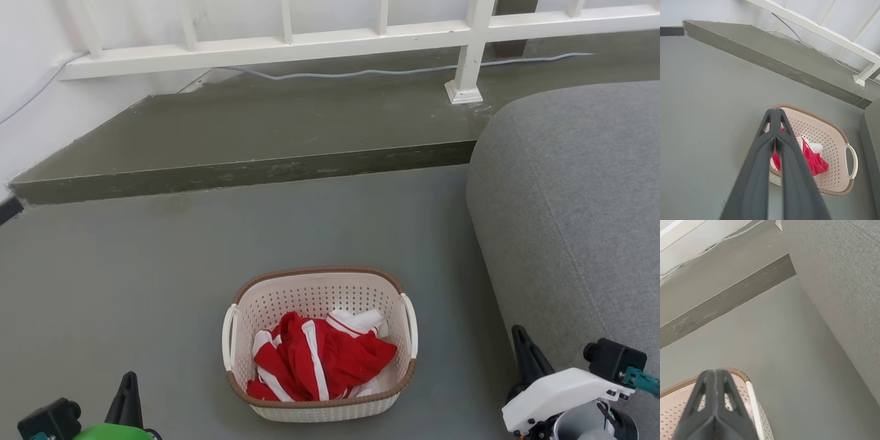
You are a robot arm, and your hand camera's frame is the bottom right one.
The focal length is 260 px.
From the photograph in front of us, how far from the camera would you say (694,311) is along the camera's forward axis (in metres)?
0.772

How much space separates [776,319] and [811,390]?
0.766ft

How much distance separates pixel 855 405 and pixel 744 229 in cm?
73.9

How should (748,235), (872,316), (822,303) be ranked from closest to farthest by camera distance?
(872,316) → (822,303) → (748,235)

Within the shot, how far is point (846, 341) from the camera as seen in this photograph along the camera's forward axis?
384 mm

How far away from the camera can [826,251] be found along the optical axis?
0.337 m

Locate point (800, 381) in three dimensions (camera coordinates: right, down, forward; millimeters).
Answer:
(61, 107, 554)

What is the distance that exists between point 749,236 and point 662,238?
0.992ft

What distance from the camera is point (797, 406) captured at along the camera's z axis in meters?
0.519

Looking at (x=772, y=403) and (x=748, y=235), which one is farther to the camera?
(x=748, y=235)

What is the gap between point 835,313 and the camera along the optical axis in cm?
37.8

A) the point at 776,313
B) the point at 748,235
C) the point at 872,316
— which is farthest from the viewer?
the point at 748,235

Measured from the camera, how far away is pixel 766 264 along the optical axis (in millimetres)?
757

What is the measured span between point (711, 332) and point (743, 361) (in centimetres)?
17.8

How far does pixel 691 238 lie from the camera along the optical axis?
989 millimetres

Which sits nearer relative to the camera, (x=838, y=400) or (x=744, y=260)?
(x=838, y=400)

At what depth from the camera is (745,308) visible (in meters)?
0.779

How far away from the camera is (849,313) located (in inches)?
12.65

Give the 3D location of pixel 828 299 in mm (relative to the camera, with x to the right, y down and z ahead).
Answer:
(76, -40, 387)

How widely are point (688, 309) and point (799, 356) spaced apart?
37.3 cm

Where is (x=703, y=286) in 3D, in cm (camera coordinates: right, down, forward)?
(-21.1, -14.2, 82.5)

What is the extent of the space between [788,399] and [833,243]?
0.317m

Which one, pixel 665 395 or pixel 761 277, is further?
pixel 761 277
